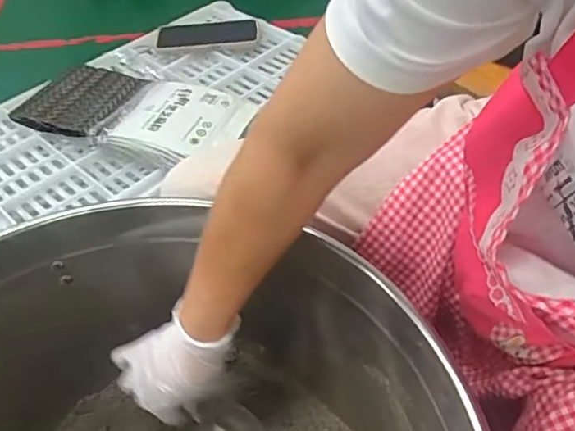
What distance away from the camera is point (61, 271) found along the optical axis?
546mm

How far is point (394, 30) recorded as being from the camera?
0.269m

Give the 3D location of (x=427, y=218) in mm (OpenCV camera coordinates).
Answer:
(141, 3, 533)

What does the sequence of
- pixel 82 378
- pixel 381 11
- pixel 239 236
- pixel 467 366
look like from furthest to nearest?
1. pixel 82 378
2. pixel 467 366
3. pixel 239 236
4. pixel 381 11

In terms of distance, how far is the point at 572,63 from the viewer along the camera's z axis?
23.9cm

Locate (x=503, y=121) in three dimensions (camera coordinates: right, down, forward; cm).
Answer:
(15.0, -6.5, 36.9)

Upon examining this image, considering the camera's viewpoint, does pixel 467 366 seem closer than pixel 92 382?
Yes

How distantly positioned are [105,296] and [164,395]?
0.153 metres

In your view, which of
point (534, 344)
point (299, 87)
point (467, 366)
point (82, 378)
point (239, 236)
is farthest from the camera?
point (82, 378)

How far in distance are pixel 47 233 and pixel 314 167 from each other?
289mm

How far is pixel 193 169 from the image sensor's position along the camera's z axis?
22.50 inches

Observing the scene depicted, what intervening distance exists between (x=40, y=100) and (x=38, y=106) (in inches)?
0.55

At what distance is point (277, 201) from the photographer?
373 millimetres

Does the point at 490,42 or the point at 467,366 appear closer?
the point at 490,42

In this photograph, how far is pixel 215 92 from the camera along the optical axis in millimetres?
757

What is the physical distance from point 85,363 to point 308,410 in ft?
0.921

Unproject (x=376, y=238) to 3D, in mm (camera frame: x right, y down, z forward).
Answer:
(91, 23, 547)

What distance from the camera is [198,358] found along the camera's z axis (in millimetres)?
477

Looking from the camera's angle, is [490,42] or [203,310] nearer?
[490,42]

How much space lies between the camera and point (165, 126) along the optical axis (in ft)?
2.240

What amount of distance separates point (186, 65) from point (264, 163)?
0.561 metres

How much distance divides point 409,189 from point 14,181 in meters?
0.495

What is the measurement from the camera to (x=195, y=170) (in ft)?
1.865
